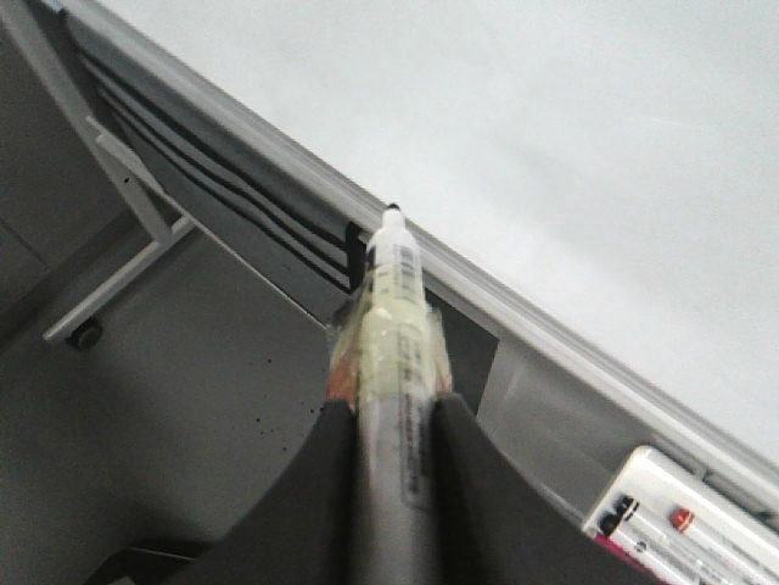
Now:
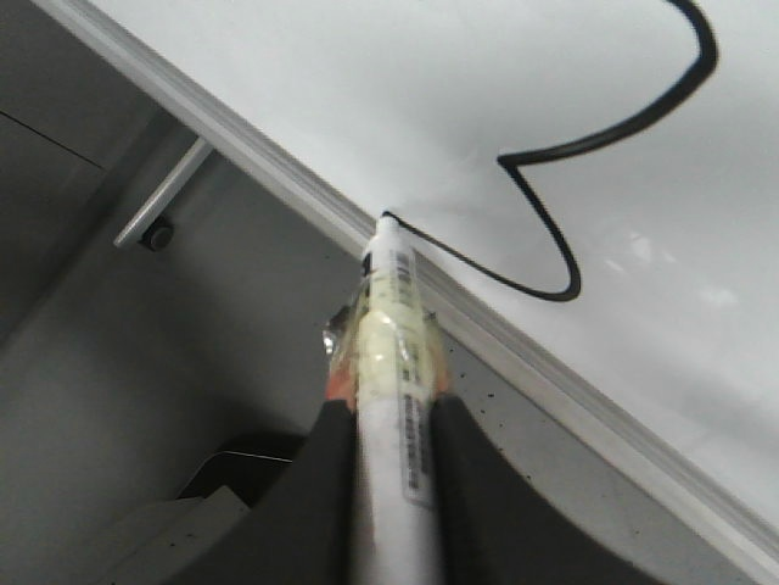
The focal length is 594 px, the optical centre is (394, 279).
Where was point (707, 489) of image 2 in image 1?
[529, 312]
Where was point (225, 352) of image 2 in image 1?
[137, 452]
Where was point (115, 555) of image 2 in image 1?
out of view
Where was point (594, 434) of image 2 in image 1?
[470, 293]
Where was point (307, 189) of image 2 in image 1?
[310, 165]
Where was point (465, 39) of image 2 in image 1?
[412, 65]
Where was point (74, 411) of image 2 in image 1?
out of view
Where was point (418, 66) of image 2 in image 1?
[388, 80]
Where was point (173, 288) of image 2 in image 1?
[93, 386]
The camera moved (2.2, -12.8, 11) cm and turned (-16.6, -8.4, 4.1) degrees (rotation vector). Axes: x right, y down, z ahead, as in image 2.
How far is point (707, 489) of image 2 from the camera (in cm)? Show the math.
Match in image 1: (529, 312)
Lens distortion: small
With the camera's turn undone = (529, 312) rotated by (16.6, 8.4, -4.1) degrees = (626, 120)
Shift in y = 120 − 489 = -369 px
Pixels from centre = 120 − 279 = -159 px
Depth = (focal length × move down − pixels from centre × move ahead) ÷ shift = (594 × (-12.8) − (-159) × 11) ÷ (-369) = (-7603.2 − (-1749)) ÷ (-369) = -5854.2 ÷ (-369) = 15.9 cm
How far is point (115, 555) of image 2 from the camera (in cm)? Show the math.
Match in image 1: out of view, so can't triangulate
Depth ≈ 72.2 cm
